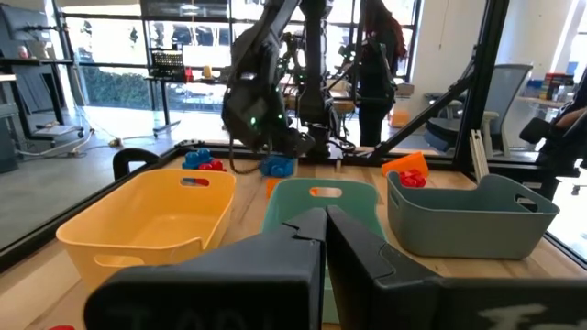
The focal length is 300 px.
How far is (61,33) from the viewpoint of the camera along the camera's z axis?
344.8cm

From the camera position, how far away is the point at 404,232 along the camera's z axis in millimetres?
416

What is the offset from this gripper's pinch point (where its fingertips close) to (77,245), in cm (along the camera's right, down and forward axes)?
(-21.3, 5.3, 16.3)

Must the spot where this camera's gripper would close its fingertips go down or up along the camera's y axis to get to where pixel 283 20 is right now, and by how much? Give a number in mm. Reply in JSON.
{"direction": "up", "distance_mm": 276}

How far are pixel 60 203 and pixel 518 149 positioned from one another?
184.53 inches

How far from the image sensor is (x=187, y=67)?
11.838 ft

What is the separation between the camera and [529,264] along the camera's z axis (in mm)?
404

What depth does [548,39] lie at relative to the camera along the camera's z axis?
343.0 cm

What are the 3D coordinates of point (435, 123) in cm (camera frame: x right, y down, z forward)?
(125.2, -40.0, 266.6)

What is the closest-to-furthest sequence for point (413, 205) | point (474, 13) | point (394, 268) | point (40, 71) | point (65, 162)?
point (394, 268)
point (413, 205)
point (65, 162)
point (40, 71)
point (474, 13)

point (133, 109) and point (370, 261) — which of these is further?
point (133, 109)

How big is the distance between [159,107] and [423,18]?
379.9cm

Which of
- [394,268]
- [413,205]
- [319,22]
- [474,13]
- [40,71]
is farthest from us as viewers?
[474,13]

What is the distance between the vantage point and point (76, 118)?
3.845 m

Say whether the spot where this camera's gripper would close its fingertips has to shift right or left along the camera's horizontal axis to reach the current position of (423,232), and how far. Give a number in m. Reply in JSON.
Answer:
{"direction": "right", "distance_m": 0.157}

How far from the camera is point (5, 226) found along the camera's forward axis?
1904 mm

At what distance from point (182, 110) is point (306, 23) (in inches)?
152.46

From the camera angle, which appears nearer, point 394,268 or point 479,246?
point 394,268

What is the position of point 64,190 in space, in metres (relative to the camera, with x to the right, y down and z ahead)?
(-1.925, 0.188, 2.438)

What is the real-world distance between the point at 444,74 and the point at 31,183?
15.933ft

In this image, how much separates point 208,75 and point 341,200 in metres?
3.564

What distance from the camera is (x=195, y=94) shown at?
13.306 ft

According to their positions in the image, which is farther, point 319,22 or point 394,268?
point 319,22

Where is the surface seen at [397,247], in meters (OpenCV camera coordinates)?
(0.148, 0.117, 0.434)

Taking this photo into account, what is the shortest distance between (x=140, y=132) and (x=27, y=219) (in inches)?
78.48

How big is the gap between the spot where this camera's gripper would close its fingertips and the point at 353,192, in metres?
0.345

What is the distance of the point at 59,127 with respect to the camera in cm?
350.5
